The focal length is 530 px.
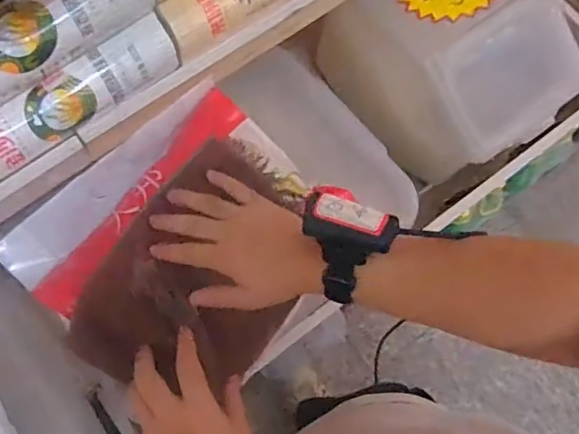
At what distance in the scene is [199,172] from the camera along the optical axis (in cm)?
53.4

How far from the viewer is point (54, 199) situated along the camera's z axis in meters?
0.528

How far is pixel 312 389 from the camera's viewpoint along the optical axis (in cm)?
129.2

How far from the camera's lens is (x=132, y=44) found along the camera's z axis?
474mm

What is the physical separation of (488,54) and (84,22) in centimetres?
53.1

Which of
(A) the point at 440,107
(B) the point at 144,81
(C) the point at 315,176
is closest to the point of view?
(B) the point at 144,81

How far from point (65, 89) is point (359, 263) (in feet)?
0.984

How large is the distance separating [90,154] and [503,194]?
98.4 cm

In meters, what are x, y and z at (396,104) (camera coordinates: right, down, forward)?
(0.157, -0.169, 0.844)

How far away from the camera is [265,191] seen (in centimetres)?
53.2

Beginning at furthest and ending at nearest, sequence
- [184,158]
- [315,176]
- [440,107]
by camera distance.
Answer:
[440,107], [315,176], [184,158]

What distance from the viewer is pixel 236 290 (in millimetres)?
483

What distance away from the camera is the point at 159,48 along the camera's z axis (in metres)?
0.491

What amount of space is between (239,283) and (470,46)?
470 mm

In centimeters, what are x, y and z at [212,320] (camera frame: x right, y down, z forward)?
(-7.6, 10.0, 49.9)

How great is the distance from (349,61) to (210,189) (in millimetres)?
446

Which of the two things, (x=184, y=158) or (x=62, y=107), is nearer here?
(x=62, y=107)

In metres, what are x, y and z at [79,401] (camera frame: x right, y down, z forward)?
(-0.226, 0.198, 0.535)

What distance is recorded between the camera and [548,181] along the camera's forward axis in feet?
5.126

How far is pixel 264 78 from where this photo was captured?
683 millimetres

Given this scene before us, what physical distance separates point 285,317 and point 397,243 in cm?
16.1

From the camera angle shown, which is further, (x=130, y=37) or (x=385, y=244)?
(x=130, y=37)

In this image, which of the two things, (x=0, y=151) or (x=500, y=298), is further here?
(x=0, y=151)
